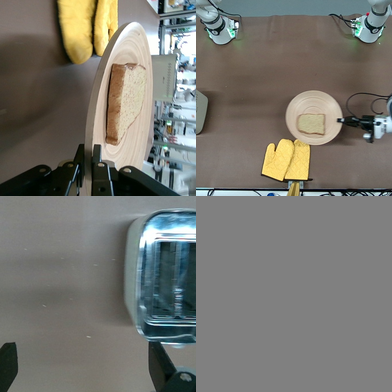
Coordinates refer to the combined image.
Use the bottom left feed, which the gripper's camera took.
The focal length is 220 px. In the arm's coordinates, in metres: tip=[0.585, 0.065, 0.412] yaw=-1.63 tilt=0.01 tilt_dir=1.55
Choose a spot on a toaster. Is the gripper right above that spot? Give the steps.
Toaster: at (177, 281)
Where the gripper would land: (93, 268)
Offset right in the picture ~ 0.153 m
Offset up in the picture ~ -0.001 m
Picture right, in the arm's axes = (cos(yaw), sin(yaw)) = (cos(-1.63), sin(-1.63)) = (-0.059, -0.998)
Picture up, in the arm's axes = (-sin(yaw), cos(yaw)) = (0.998, -0.059)
Move = offset right * picture right + offset up * picture up = 0.153 * (-0.059, -0.998) + (-0.001) * (0.998, -0.059) = (-0.010, -0.153) m
Goal = tip + move = (0.585, 0.065) + (-0.010, -0.153) = (0.575, -0.088) m
Distance to move = sqrt((-0.010)**2 + (-0.153)**2) = 0.153 m
Lined up (within 0.02 m)? 0.153 >= 0.02, so no
